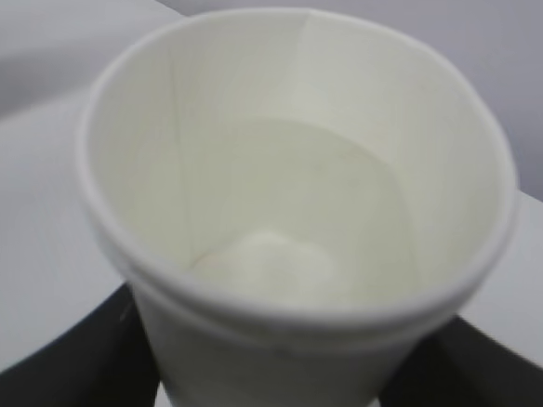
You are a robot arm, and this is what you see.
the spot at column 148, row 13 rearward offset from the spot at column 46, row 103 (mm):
117
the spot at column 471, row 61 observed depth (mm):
313
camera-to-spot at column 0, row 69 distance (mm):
304
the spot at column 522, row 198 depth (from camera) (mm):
274
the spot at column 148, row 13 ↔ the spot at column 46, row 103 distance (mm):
160
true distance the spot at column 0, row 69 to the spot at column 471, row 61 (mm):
318
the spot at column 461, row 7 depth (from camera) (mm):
302
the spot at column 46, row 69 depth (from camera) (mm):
311
